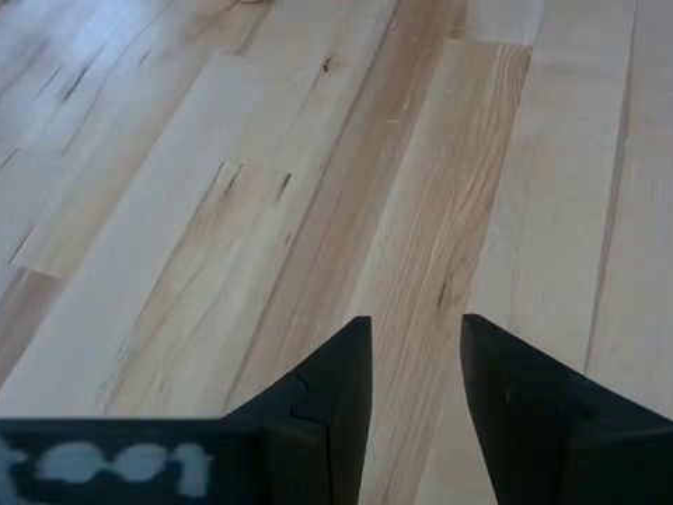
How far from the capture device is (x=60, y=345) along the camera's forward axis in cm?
20.3

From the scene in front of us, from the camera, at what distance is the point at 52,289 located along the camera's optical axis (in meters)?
0.218

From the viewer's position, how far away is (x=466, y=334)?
3.96 inches

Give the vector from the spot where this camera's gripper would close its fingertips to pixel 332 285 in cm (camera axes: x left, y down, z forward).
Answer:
(2.1, -0.7, 7.7)

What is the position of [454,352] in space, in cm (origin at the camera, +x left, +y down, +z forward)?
(-4.3, 3.6, 16.1)

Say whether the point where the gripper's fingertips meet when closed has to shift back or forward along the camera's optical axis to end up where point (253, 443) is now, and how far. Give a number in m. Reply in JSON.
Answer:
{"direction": "back", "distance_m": 0.072}

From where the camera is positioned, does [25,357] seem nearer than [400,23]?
Yes

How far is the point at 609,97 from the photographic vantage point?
19.3cm

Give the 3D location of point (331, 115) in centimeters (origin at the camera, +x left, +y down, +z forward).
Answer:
(0.2, -6.8, 22.7)

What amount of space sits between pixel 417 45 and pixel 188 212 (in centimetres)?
14.4

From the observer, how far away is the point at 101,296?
0.210 meters

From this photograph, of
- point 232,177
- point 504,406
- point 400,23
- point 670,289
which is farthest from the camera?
point 400,23

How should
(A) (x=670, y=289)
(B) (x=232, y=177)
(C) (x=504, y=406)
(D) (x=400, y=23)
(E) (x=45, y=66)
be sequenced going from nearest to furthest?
1. (C) (x=504, y=406)
2. (A) (x=670, y=289)
3. (B) (x=232, y=177)
4. (D) (x=400, y=23)
5. (E) (x=45, y=66)

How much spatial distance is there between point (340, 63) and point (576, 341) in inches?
7.07

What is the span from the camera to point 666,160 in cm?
17.3

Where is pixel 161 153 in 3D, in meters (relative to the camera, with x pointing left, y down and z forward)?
(0.089, -0.051, 0.242)

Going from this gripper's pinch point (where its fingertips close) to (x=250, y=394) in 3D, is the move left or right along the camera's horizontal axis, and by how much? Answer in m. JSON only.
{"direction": "left", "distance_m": 0.052}

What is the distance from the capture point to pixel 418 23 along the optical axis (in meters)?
0.243

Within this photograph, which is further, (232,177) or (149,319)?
(232,177)

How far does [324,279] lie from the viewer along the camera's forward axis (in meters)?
0.187

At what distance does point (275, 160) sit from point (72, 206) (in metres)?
0.107

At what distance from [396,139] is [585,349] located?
4.75 inches

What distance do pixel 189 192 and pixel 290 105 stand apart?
67 mm

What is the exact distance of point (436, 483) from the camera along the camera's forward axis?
0.143 metres

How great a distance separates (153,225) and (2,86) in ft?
0.564

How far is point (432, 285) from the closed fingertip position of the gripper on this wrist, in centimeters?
6.9

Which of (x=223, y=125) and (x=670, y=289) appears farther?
(x=223, y=125)
